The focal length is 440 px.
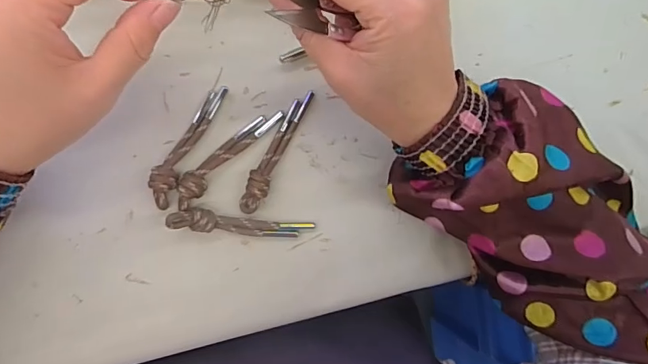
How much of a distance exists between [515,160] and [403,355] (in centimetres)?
15.5

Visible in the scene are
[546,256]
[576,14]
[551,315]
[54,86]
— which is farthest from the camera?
[576,14]

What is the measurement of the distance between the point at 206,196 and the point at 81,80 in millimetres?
117

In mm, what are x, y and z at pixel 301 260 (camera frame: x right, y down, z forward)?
(-15, 53, 298)

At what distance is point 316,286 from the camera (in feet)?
0.976

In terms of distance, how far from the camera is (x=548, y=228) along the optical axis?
264 mm

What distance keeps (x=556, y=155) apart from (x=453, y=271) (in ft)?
0.369

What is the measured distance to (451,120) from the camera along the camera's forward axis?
0.774ft

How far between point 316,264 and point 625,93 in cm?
27.3

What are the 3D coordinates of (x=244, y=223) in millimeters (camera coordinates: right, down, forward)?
(-51, 27, 288)

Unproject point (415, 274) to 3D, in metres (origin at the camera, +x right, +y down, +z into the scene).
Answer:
(0.064, 0.065, 0.310)

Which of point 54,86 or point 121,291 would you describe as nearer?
point 54,86

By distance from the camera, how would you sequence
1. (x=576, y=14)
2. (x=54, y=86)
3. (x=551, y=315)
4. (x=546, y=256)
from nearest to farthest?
(x=54, y=86) → (x=546, y=256) → (x=551, y=315) → (x=576, y=14)

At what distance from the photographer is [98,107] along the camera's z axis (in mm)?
200

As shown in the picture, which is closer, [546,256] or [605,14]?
[546,256]

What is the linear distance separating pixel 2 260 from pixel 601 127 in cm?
42.9

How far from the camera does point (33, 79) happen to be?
0.583ft

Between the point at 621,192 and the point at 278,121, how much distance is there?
0.802ft

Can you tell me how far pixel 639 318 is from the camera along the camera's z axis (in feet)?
0.868

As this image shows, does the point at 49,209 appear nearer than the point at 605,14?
Yes

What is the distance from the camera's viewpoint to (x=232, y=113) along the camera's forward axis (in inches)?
11.69

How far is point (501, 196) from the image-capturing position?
0.756ft

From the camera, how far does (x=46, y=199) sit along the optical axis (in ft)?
0.896
